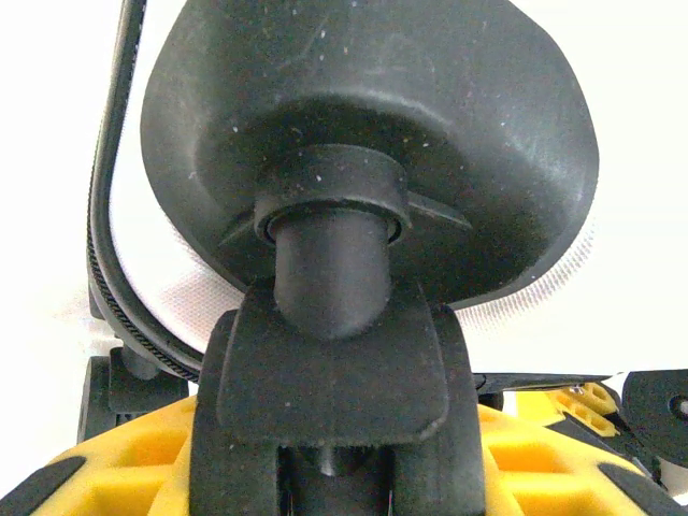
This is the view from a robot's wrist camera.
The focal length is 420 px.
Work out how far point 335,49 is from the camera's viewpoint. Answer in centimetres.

5.1 centimetres

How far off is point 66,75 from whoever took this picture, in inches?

9.8 inches

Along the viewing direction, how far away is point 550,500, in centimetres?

5.7 centimetres

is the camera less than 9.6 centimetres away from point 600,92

Yes

